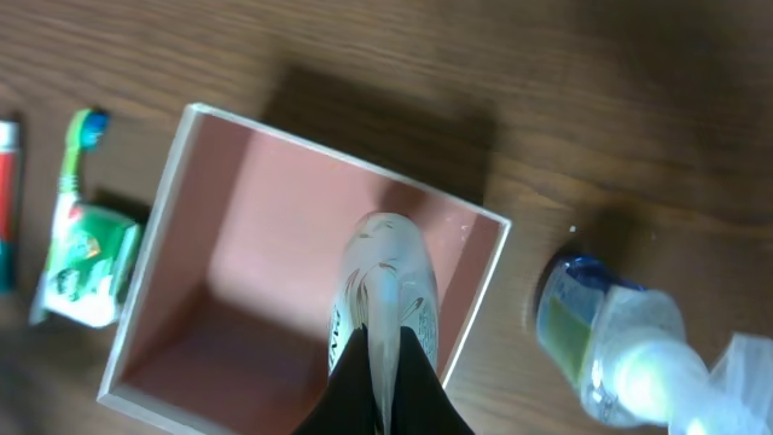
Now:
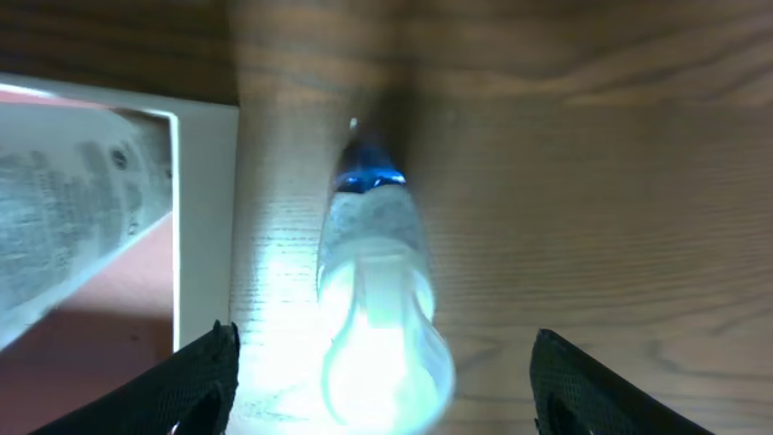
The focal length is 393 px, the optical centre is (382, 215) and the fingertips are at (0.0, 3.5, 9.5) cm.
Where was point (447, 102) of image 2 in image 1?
[652, 227]
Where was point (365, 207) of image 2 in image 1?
[643, 303]
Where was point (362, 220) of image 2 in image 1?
[640, 312]
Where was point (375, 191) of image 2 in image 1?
[649, 293]
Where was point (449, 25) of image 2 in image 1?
[669, 172]
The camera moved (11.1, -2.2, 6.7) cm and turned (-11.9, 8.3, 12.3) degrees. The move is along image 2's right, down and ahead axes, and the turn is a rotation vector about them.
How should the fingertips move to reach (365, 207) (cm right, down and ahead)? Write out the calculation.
In image 1: (643, 303)
Lens distortion: small
Corrected for the turn = (643, 303) rotated by (11.9, -8.3, -12.3) degrees = (569, 170)
Disparity in x = 569 - 365 = 204 px
Pixels from centre = 569 - 382 = 187 px
Depth = (focal length * move right - pixels from centre * move ahead) / disparity = (393 * 11.1 - 187 * 6.7) / 204 = (4362.3 - 1252.9) / 204 = 3109.4 / 204 = 15.2 cm
Right of the camera = (x - centre x) * depth / focal length = (365 - 382) * 15.2 / 393 = -0.7 cm
Down from the camera = (y - centre y) * depth / focal length = (207 - 215) * 15.2 / 393 = -0.3 cm
From the fingertips = (right, down, depth) - fingertips = (-0.7, -0.3, 15.2) - (0.0, 3.5, 9.5) = (-0.7, -3.8, 5.7) cm
Between the fingers? no
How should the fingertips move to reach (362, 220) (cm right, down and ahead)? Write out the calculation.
In image 1: (640, 312)
Lens distortion: small
Corrected for the turn = (640, 312) rotated by (11.9, -8.3, -12.3) degrees = (567, 179)
Disparity in x = 567 - 362 = 205 px
Pixels from centre = 567 - 382 = 185 px
Depth = (focal length * move right - pixels from centre * move ahead) / disparity = (393 * 11.1 - 185 * 6.7) / 205 = (4362.3 - 1239.5) / 205 = 3122.8 / 205 = 15.2 cm
Right of the camera = (x - centre x) * depth / focal length = (362 - 382) * 15.2 / 393 = -0.8 cm
Down from the camera = (y - centre y) * depth / focal length = (220 - 215) * 15.2 / 393 = 0.2 cm
From the fingertips = (right, down, depth) - fingertips = (-0.8, 0.2, 15.2) - (0.0, 3.5, 9.5) = (-0.8, -3.3, 5.7) cm
Between the fingers? no
